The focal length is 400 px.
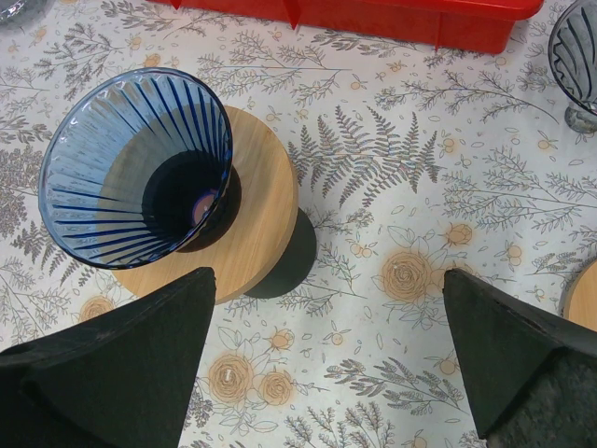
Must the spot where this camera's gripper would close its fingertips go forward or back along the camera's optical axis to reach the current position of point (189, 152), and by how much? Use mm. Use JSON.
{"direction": "forward", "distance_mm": 88}

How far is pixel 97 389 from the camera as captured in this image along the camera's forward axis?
7.9 centimetres

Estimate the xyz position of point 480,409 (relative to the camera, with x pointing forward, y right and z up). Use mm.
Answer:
(109, 51, -52)

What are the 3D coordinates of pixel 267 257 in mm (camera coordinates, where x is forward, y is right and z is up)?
(212, -16, -17)

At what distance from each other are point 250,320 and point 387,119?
22.0 cm

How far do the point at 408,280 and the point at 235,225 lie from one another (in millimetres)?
170

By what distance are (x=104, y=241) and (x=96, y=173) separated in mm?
38

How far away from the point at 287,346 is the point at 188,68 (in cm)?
30.9

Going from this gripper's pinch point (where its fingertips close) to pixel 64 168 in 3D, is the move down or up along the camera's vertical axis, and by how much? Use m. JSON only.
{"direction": "up", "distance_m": 0.046}

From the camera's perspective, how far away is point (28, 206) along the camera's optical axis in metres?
0.450

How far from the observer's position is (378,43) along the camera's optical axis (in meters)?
0.393

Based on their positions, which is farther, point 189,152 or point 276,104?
point 276,104

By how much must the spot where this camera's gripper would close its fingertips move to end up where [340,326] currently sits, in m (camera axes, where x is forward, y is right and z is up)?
(0.184, 0.024, -0.065)

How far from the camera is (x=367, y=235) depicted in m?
0.346

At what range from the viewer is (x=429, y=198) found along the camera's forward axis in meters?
0.340

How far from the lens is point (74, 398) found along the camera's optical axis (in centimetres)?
7.2

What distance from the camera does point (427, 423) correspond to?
11.66 inches

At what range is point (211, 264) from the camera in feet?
0.719

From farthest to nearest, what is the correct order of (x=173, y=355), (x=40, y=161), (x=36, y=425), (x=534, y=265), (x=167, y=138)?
(x=40, y=161), (x=534, y=265), (x=167, y=138), (x=173, y=355), (x=36, y=425)

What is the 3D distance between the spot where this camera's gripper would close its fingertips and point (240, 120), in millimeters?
126

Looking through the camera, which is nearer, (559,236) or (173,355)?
(173,355)

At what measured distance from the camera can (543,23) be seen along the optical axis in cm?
35.4

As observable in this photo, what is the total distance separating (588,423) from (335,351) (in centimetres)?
27.6

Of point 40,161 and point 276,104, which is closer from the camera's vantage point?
point 276,104

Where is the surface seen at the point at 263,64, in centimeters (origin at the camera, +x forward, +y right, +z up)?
(42.1, -3.5, 16.4)

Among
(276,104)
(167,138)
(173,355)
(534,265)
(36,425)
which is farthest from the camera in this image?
(276,104)

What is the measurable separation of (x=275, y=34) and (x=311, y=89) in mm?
81
